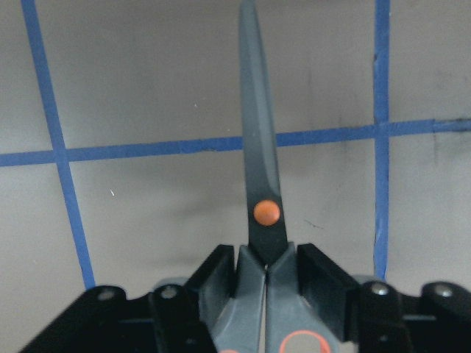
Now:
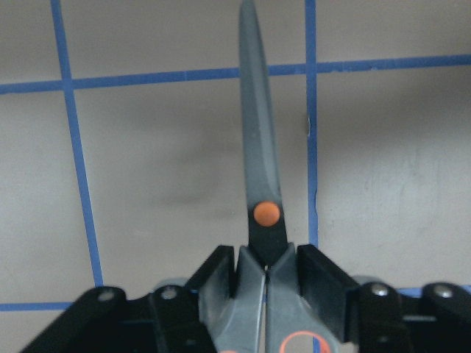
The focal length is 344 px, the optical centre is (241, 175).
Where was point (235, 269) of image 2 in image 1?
on the gripper
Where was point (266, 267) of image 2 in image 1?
moved
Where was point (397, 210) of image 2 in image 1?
out of view
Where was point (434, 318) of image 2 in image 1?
on the gripper
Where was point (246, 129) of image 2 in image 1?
moved
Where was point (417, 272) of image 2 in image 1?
out of view
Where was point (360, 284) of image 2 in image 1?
on the gripper
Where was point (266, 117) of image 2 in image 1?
moved
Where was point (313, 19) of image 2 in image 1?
out of view
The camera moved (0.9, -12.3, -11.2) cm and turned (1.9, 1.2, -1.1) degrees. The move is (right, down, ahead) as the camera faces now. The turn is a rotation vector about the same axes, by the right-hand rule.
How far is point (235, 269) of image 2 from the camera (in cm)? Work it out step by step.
In image 1: it moves with the camera, so can't triangulate
Depth ≈ 13.9 cm
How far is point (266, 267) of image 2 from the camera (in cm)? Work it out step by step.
In image 1: it moved, so can't triangulate
Depth ≈ 14.1 cm
